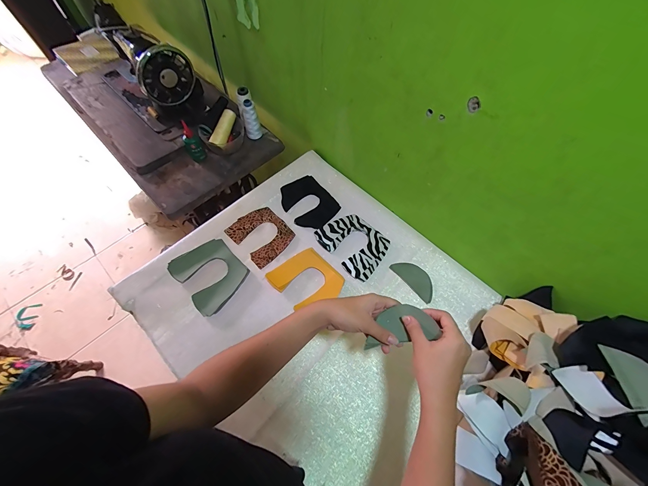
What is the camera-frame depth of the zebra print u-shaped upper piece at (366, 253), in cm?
68.3
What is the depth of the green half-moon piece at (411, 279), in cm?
65.0
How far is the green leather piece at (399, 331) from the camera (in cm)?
41.4
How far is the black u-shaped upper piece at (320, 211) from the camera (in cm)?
73.9
